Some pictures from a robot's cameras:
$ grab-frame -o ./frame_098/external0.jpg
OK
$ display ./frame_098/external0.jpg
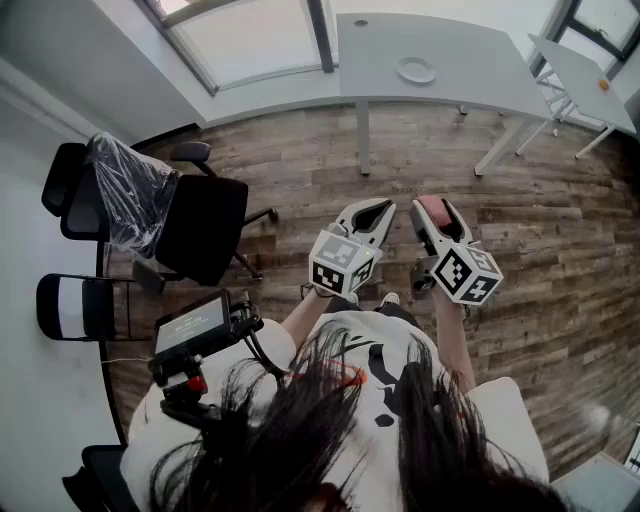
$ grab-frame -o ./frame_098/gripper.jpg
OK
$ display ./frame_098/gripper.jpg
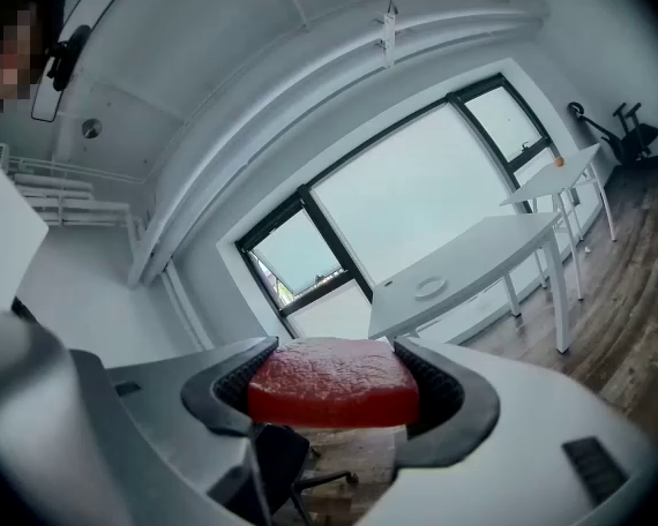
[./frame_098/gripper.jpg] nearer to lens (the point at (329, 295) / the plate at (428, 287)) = The plate at (428, 287).
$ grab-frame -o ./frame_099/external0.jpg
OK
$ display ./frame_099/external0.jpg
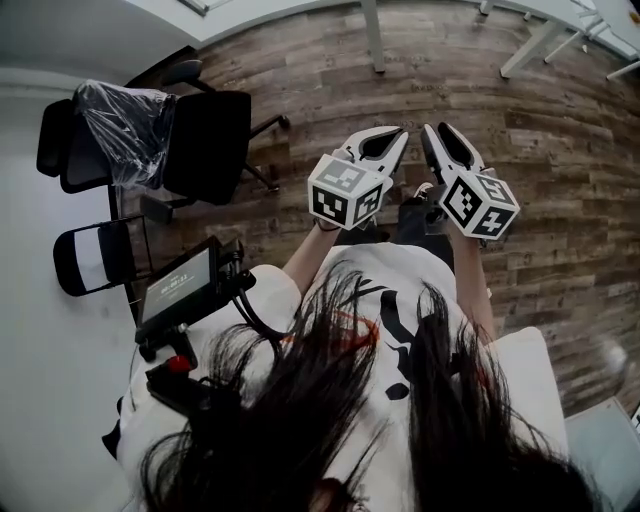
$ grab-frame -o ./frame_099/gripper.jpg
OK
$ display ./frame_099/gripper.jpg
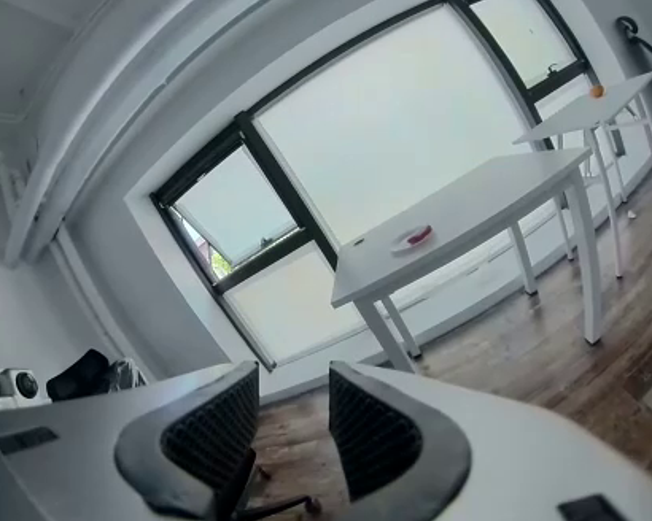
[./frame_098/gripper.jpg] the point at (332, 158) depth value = 1.3 m.
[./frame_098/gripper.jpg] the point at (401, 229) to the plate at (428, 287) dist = 0.8 m.
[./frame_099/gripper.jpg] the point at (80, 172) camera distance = 0.9 m.
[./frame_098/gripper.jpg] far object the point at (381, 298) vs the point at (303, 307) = The point at (303, 307).
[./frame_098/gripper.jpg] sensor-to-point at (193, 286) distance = 1.7 m.
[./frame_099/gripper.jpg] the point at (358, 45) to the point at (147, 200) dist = 1.6 m.
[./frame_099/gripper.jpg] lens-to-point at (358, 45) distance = 1.0 m.
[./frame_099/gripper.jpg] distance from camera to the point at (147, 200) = 1.3 m.
